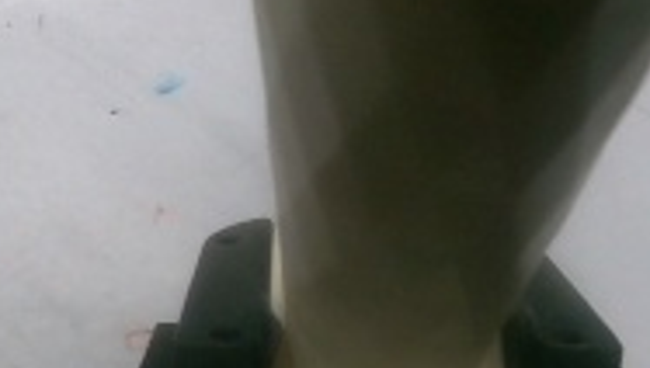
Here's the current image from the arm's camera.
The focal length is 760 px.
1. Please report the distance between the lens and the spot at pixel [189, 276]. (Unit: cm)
21.8 centimeters from the camera.
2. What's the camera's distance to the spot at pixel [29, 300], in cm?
Roughly 20.5 centimeters.
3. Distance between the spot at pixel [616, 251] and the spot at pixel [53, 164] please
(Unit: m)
Close to 0.183 meters.
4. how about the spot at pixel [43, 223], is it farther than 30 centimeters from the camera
no
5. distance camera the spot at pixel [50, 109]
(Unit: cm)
Estimated at 26.0 centimeters.
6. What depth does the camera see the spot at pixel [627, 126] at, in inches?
11.3 inches from the camera.
